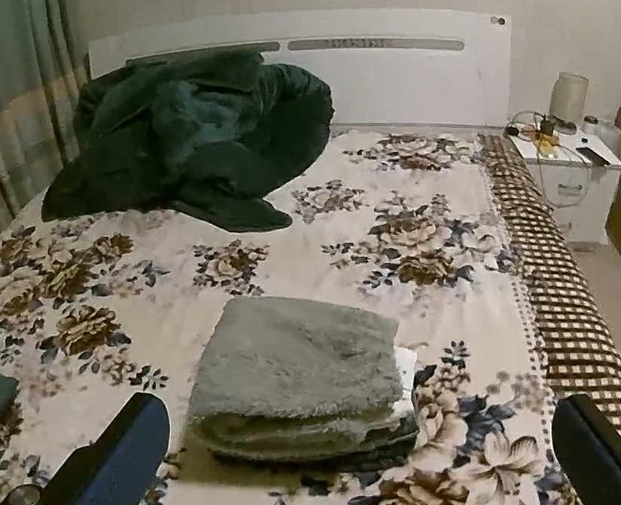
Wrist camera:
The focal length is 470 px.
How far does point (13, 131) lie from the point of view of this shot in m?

1.39 m

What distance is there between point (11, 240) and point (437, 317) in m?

1.29 m

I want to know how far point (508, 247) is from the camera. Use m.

1.08 m

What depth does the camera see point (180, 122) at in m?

1.26 m

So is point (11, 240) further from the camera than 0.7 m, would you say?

Yes

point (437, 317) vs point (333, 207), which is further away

Point (333, 207)

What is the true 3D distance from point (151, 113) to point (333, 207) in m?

0.66 m

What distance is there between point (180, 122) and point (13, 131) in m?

0.72 m

